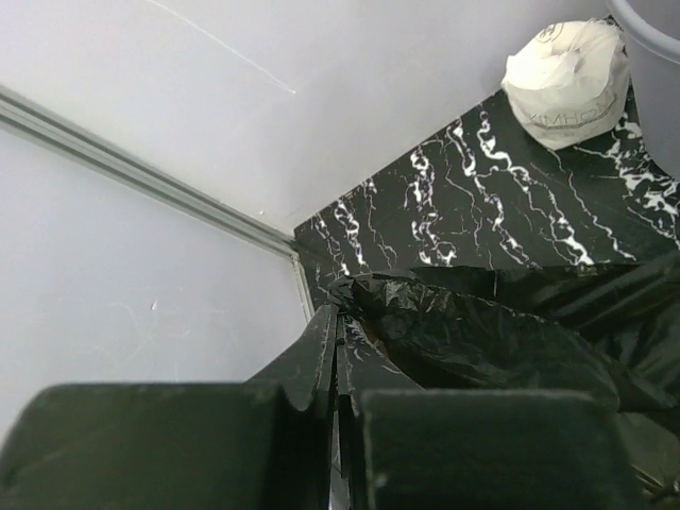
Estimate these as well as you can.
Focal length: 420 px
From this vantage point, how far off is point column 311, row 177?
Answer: I'd say 0.70 metres.
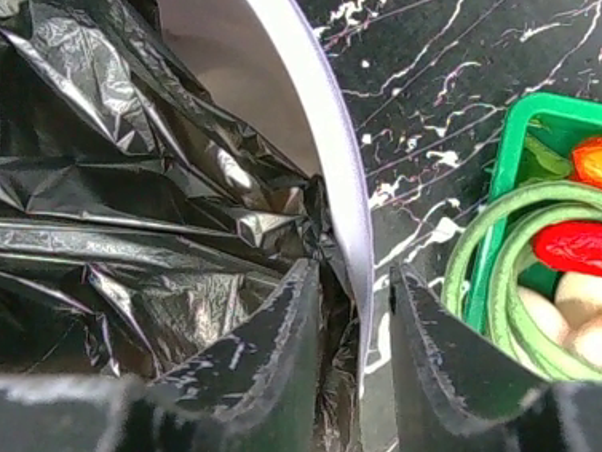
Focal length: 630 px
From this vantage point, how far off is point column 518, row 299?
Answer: I'd say 0.34 metres.
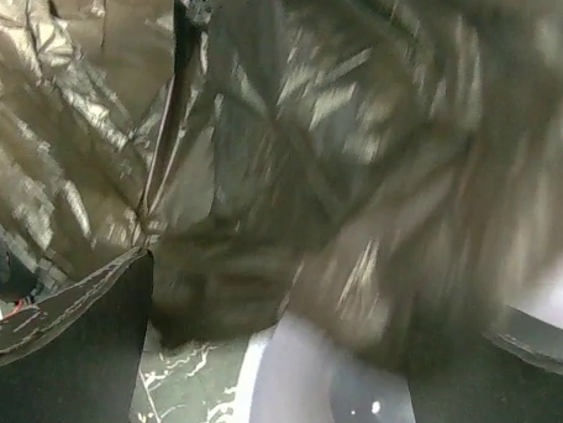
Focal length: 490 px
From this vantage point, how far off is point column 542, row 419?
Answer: I'd say 0.07 metres.
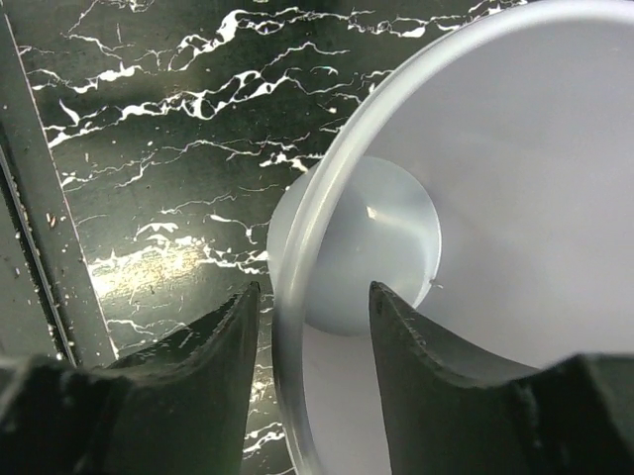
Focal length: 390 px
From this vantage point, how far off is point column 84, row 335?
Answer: I'd say 0.36 metres.
